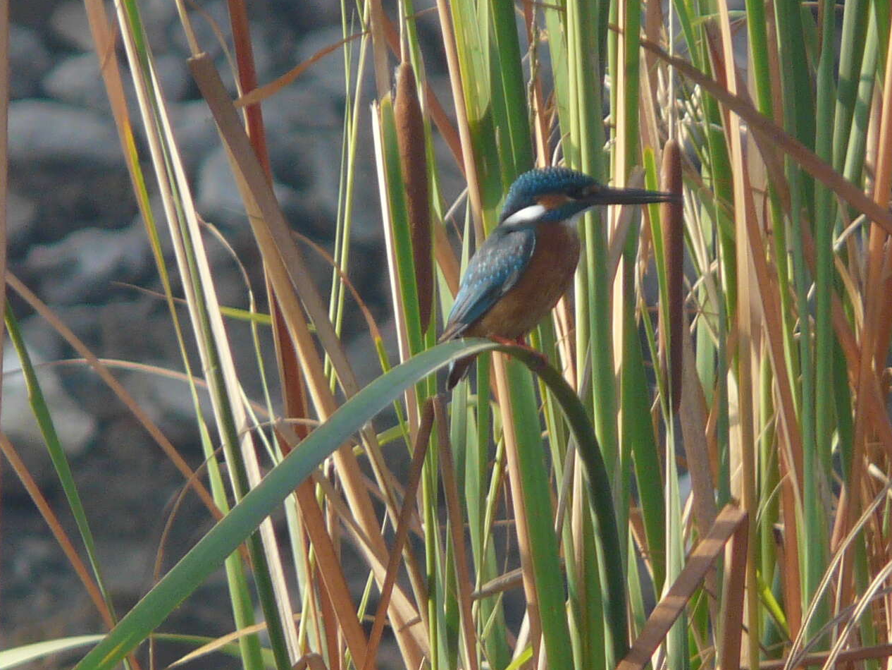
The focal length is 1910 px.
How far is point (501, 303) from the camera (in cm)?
104.8
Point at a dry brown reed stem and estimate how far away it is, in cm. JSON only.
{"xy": [315, 311], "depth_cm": 78.4}
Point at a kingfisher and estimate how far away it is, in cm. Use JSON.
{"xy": [529, 257], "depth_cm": 103.1}
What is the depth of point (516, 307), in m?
1.043
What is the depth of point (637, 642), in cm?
79.4
